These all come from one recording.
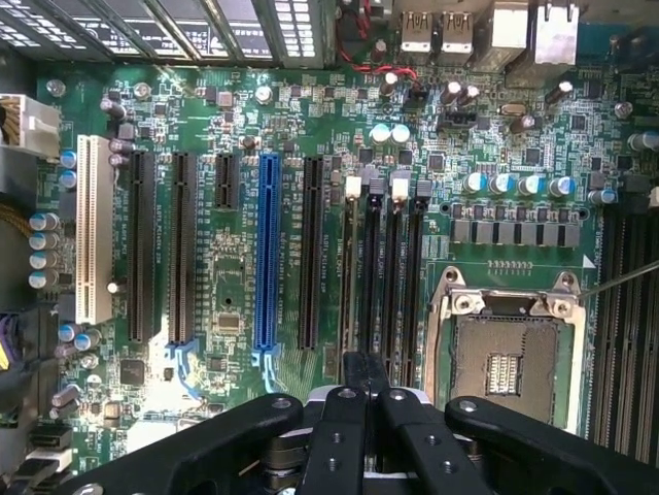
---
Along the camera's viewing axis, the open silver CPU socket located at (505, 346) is 19.4 cm out.
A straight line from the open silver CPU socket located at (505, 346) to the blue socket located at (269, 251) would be 12.1 cm long.
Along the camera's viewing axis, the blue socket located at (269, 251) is 18.5 cm out.
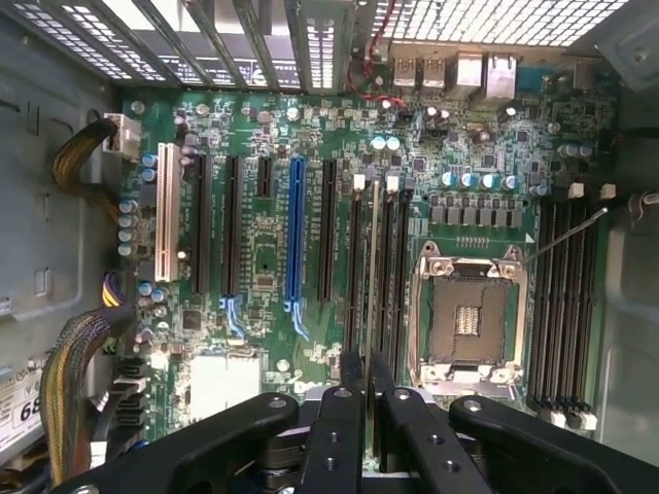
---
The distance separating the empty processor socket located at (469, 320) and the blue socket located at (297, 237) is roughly 12.6 cm.
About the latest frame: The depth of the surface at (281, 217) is 26.1 cm.
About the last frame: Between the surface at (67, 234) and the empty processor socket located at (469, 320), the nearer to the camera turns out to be the surface at (67, 234).
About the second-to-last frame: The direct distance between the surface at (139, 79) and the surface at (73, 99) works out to 3.3 cm.
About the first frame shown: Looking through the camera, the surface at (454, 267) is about 19.2 cm away.
